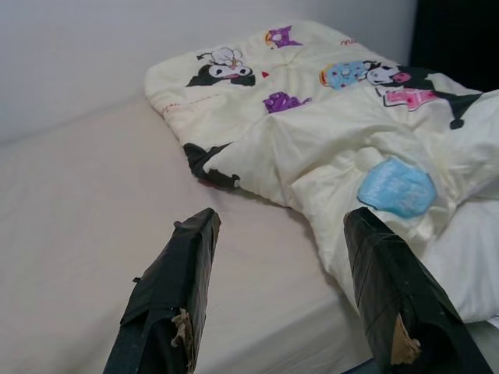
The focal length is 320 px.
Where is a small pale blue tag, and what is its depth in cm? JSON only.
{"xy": [398, 188], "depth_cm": 36.3}
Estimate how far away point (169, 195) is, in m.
0.603
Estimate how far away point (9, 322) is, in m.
0.468
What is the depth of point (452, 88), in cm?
67.2
